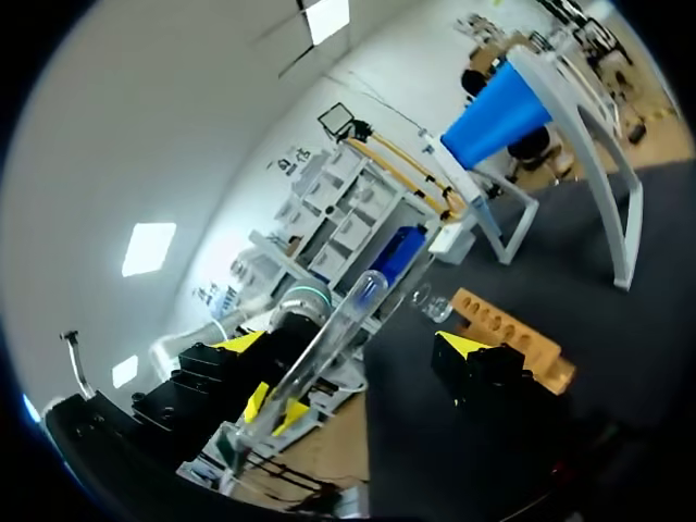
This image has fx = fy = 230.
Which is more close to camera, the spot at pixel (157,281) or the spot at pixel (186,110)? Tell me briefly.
Going with the spot at pixel (186,110).
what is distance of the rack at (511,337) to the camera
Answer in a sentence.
The camera is 0.20 meters from the rack at (511,337).
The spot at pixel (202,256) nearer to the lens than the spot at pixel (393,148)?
nope
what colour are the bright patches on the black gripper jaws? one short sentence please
the bright patches on the jaws are yellow.
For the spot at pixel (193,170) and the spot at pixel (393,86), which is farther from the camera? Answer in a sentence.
The spot at pixel (393,86) is further away.
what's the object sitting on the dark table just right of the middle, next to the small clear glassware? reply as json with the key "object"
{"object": "wooden rack with holes"}
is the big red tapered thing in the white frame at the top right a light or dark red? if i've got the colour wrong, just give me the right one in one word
blue
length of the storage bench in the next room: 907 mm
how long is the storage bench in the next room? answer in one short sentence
the storage bench in the next room is 907 mm long.
